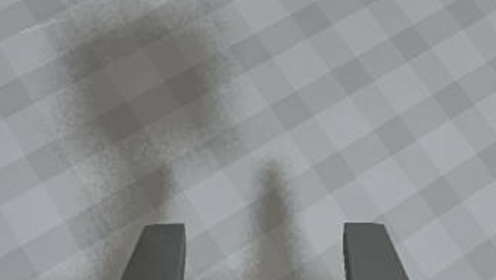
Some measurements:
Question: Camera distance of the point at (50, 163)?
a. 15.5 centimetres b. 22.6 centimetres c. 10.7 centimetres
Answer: b.

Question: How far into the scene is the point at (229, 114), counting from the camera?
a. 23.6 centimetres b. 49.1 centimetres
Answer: a.

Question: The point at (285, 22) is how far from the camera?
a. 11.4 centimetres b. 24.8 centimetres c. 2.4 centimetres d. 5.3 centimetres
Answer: b.

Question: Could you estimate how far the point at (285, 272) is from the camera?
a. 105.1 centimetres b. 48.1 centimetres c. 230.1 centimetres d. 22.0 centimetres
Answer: d.

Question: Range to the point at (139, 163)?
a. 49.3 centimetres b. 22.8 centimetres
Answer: b.

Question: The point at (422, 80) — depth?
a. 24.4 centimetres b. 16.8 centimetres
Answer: a.

